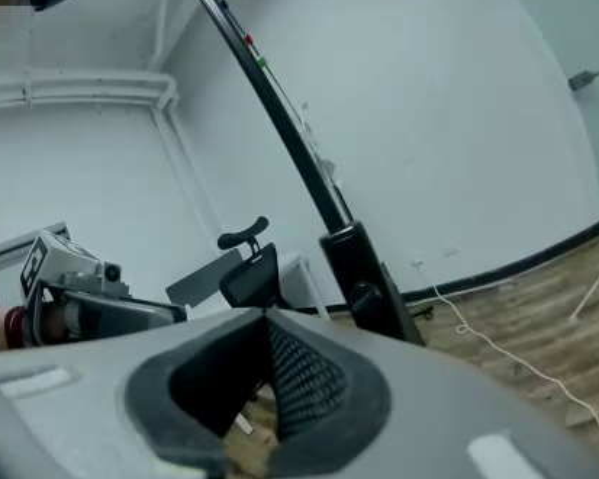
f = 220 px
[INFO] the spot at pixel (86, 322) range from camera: 11.6 centimeters
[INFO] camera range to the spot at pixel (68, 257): 13.9 centimeters
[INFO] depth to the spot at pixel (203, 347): 7.2 centimeters
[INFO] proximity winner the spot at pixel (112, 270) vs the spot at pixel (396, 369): the spot at pixel (396, 369)
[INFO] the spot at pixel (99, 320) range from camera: 11.7 centimeters
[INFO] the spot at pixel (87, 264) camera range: 16.0 centimeters
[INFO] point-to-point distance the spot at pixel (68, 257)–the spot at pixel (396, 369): 25.3 centimeters
